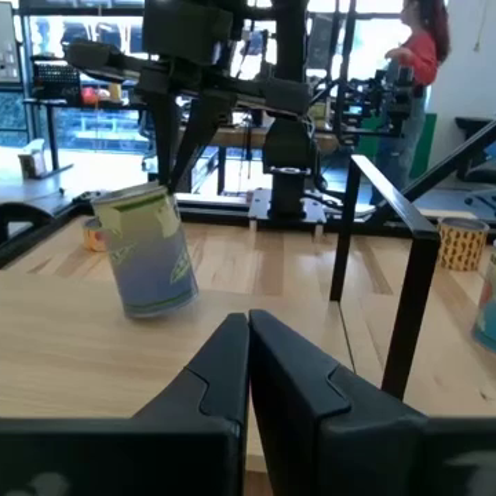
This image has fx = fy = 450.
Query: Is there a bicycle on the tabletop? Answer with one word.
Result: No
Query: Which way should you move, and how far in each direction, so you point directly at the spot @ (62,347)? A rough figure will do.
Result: left: 12 centimetres, down: 13 centimetres
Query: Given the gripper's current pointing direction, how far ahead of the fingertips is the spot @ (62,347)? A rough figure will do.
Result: 19 centimetres
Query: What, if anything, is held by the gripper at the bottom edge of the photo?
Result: The gripper at the bottom edge is not holding anything.
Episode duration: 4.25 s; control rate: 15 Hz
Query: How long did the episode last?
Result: The episode lasted 4.25 s.
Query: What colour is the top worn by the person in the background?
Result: Red
